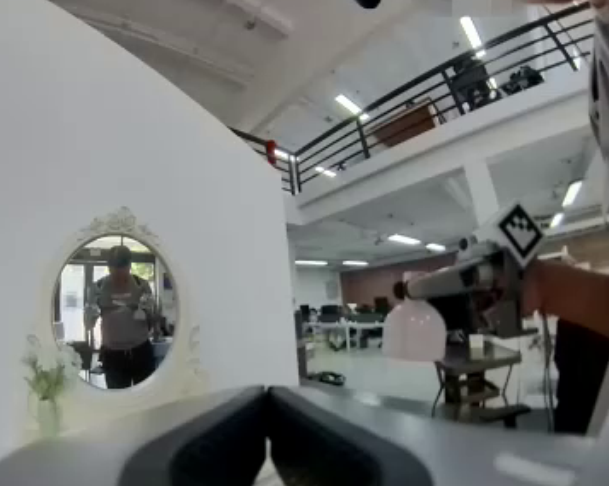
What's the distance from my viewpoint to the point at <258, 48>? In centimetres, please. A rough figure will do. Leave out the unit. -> 437
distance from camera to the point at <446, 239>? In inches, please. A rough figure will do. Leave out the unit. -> 245
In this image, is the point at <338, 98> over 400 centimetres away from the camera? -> yes
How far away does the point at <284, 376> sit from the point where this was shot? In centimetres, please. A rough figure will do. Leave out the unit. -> 127
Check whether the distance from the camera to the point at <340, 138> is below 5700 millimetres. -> yes
